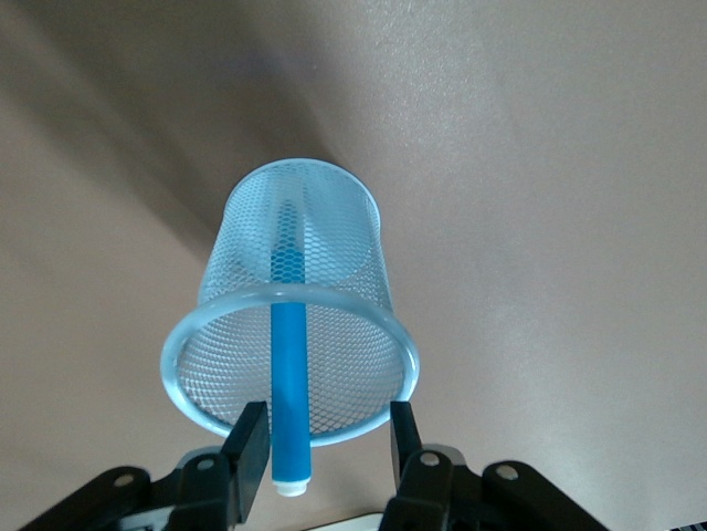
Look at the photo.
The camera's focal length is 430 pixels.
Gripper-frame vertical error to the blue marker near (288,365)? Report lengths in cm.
Up 2.2 cm.
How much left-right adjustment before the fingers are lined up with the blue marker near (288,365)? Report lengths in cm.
Left 1.5 cm.
